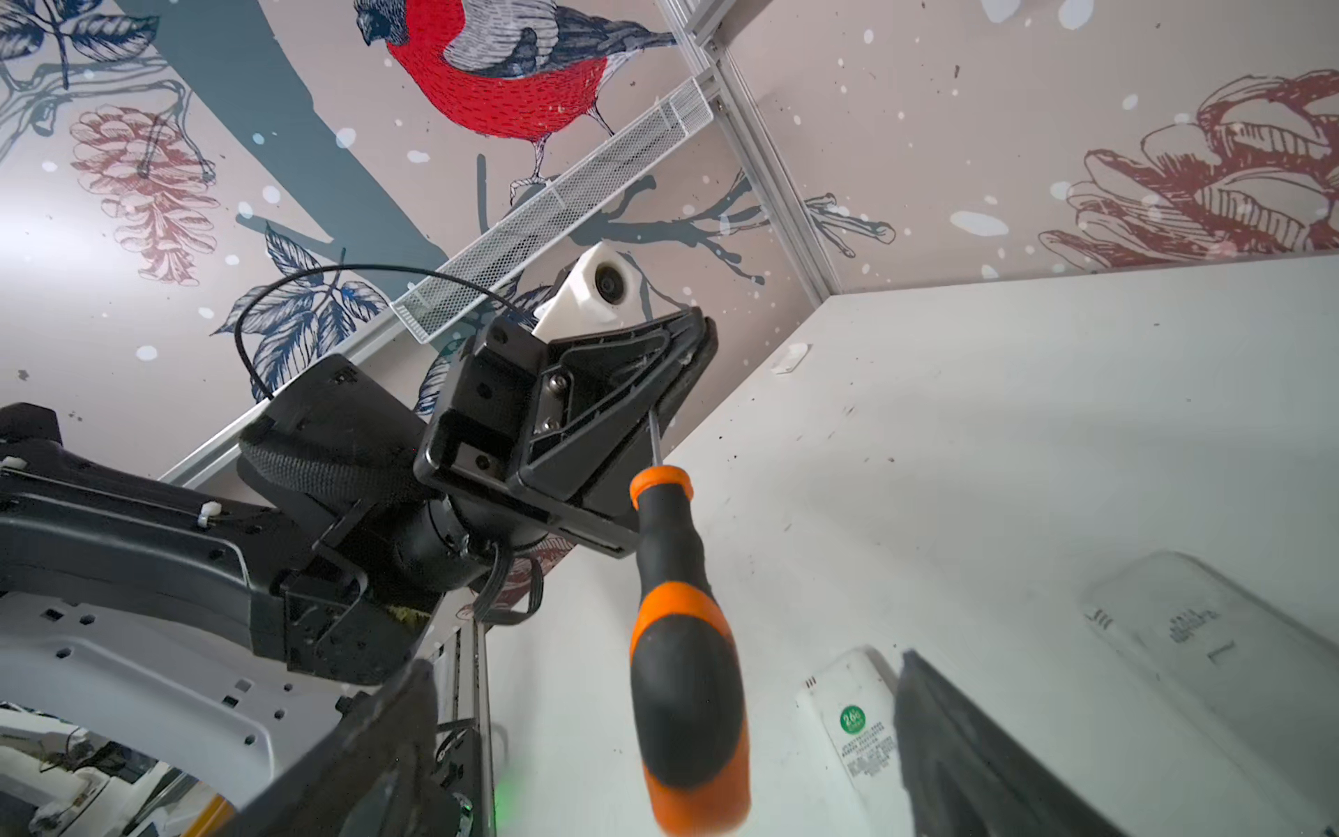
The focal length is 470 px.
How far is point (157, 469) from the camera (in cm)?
53.4
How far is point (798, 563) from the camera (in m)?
0.401
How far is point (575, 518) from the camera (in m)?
0.183
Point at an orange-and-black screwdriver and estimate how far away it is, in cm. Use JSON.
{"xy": [690, 716], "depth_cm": 9.3}
